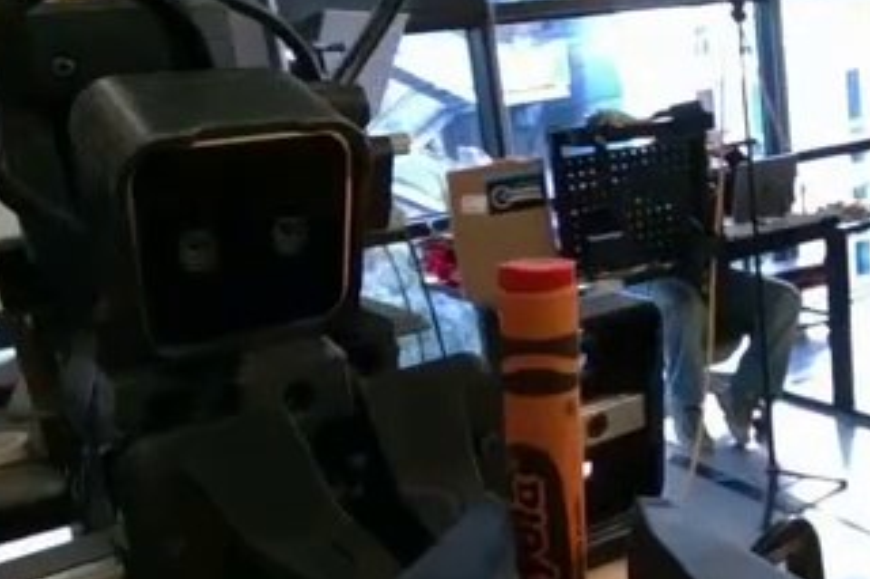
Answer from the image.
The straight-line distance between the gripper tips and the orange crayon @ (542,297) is 3.1 cm.
